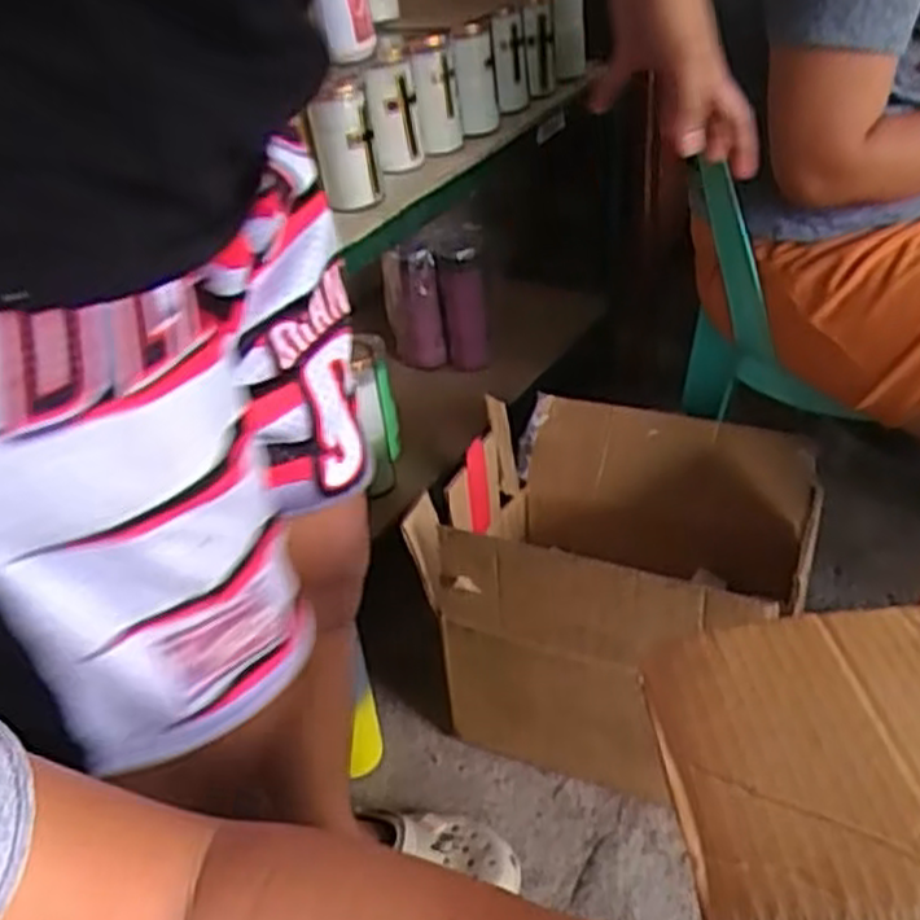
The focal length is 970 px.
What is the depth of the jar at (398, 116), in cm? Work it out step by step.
Edges: (384, 62), (401, 173)
True span ≈ 14.7 cm
Span in the image = √((401 - 384)² + (173 - 62)²) = 112 px
Distance from the camera = focal length × true span / span in the image = 970 × 14.7 / 112 = 127.3 cm
